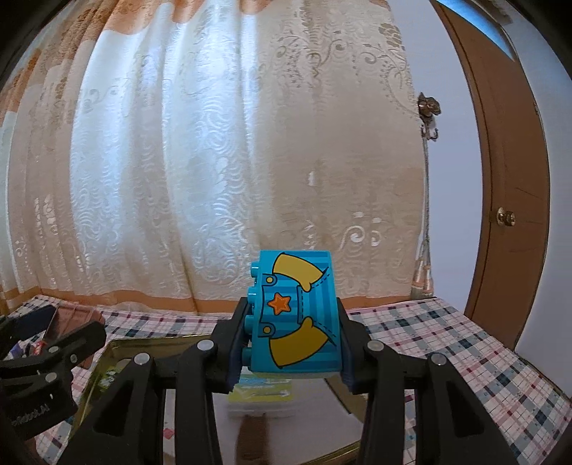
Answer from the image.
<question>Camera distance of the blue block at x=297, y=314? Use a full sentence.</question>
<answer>Measured from the camera, the blue block at x=297, y=314 is 9.4 centimetres away.</answer>
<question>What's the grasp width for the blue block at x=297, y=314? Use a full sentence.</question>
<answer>The span of the blue block at x=297, y=314 from edge to edge is 4.4 centimetres.</answer>
